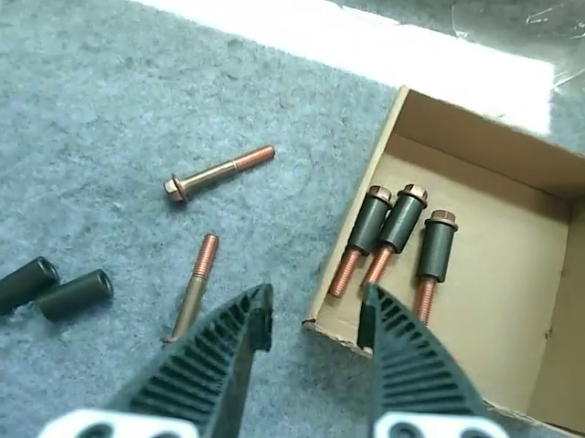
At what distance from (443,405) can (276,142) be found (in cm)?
23.2

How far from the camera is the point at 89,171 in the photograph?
0.270 m

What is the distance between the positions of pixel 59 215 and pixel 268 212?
5.11 inches

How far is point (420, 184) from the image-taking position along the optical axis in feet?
0.941

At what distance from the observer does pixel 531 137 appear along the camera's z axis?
25.0 centimetres

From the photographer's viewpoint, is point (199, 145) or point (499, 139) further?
point (199, 145)

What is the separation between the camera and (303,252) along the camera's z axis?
0.266 m

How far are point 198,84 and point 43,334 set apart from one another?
0.624 ft

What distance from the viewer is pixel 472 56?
1.079ft

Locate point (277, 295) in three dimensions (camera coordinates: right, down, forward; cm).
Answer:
(-1.6, 4.7, 25.6)

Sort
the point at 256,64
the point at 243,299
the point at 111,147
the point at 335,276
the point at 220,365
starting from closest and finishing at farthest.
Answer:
the point at 220,365 → the point at 243,299 → the point at 335,276 → the point at 111,147 → the point at 256,64

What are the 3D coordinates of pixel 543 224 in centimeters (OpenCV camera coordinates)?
(16.5, 0.3, 28.5)

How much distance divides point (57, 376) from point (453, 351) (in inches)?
9.12

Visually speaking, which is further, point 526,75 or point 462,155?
point 526,75

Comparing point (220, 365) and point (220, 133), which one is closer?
point (220, 365)

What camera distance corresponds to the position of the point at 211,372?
3.58 inches

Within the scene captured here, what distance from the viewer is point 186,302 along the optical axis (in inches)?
9.53

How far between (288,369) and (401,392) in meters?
0.169

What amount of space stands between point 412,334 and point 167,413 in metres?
0.059

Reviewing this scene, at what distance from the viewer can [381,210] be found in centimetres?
26.0

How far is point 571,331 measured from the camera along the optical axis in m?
0.244

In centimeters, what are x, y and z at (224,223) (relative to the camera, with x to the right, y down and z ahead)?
(-5.1, 0.2, 26.7)

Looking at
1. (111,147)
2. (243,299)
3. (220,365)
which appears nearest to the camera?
(220,365)
